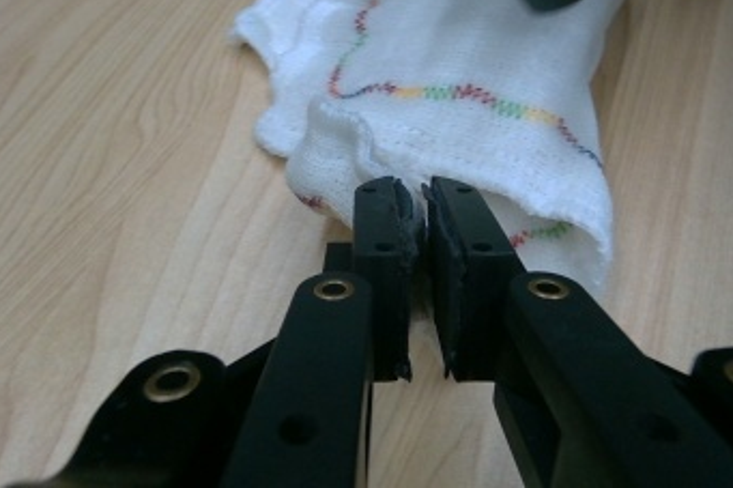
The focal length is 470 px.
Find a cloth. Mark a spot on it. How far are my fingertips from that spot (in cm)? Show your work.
Where the fingertips would meet: pixel (422, 238), depth ≈ 11.2 cm
Cloth: pixel (428, 78), depth ≈ 13.9 cm
Forward = object depth - fingertip depth = 13.9 - 11.2 = 2.7 cm
Right of the fingertips ≈ 0.4 cm
Down from the fingertips ≈ -4.7 cm
Straight-line distance = √(forward² + right² + down²) = √(2.7² + 0.4² + (-4.7)²) = 5.4 cm
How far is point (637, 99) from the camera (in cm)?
17.9
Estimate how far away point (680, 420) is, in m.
0.05
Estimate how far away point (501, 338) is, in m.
0.08
